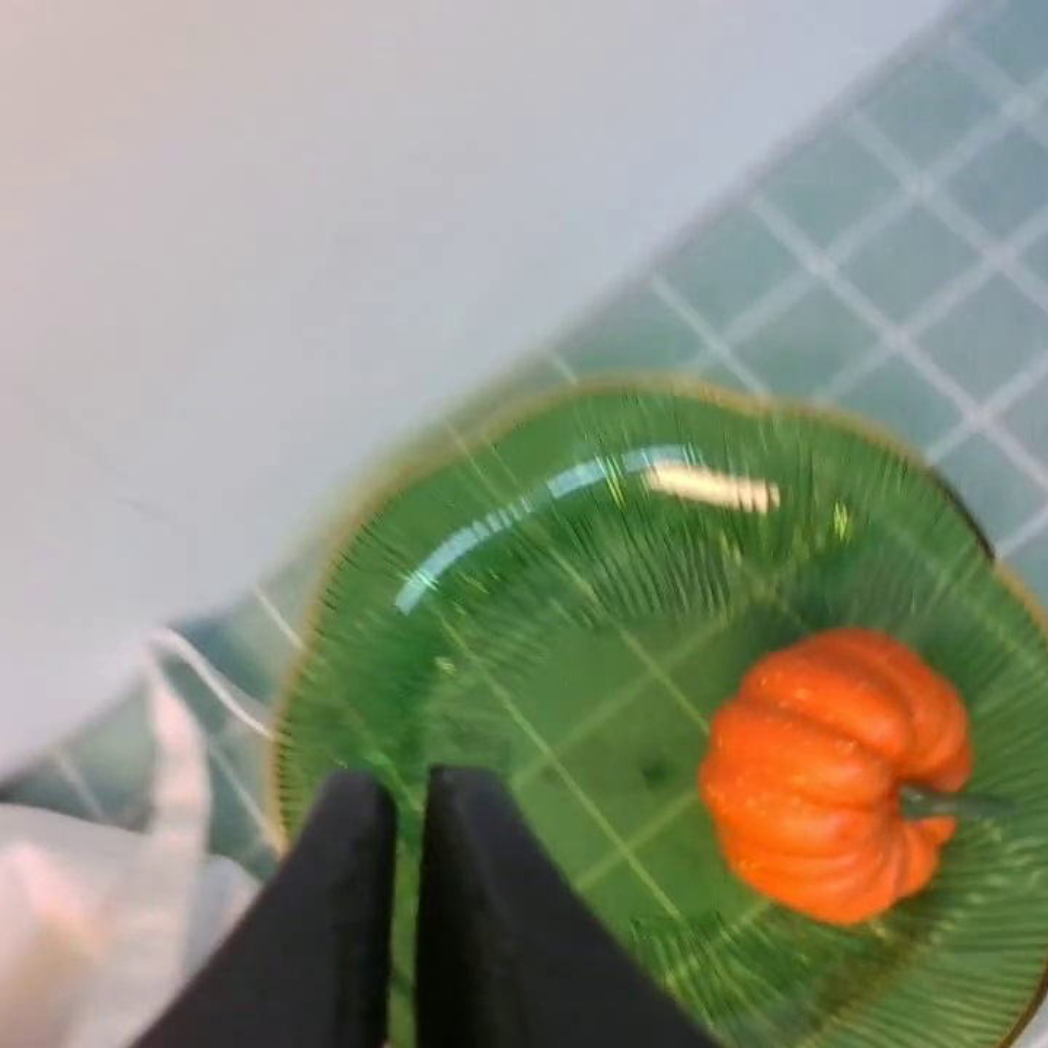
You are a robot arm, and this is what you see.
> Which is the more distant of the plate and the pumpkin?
plate
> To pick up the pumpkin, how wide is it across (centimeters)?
7.5
